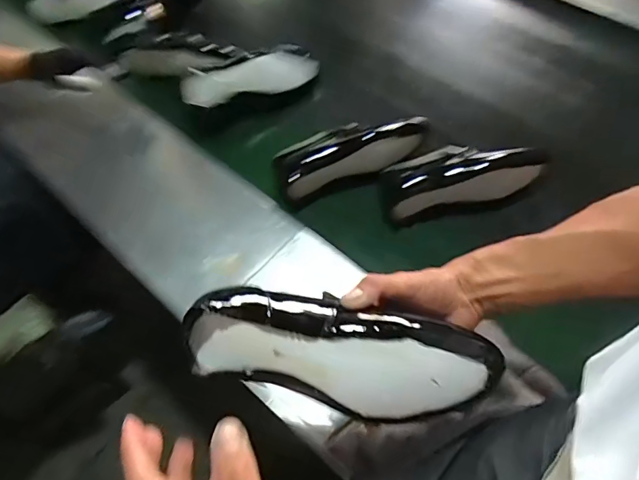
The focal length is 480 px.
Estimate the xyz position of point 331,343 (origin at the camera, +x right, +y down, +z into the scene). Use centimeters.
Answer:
(1.0, 8.4, 38.9)

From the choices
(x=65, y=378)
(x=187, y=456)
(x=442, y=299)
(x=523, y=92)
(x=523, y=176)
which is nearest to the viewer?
(x=187, y=456)

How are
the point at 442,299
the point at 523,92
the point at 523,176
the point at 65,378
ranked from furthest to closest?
the point at 65,378 → the point at 523,92 → the point at 523,176 → the point at 442,299

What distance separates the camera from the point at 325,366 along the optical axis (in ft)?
1.283

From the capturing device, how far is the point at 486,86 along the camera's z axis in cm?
94.6

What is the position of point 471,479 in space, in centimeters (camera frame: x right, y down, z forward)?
(13.4, 21.0, 41.9)

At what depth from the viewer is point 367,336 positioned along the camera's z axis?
0.388 m

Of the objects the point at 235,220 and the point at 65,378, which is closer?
the point at 235,220

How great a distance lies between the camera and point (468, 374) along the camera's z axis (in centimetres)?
40.1

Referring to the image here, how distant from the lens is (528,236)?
43.6 centimetres

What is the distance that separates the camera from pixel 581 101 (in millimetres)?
902

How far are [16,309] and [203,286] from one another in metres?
0.519

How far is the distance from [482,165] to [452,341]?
0.417m

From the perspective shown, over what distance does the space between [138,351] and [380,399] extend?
97.7 cm

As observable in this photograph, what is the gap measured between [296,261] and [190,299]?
0.171 m

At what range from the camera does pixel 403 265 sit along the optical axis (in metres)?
0.826

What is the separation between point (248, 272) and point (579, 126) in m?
0.648

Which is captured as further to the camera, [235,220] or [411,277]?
[235,220]

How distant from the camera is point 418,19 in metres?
1.043

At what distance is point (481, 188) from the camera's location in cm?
74.8

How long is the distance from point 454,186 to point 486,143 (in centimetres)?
18.7

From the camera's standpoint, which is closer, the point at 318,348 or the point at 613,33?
the point at 318,348

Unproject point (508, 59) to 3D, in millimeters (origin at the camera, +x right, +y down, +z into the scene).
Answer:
(387, -371, 978)
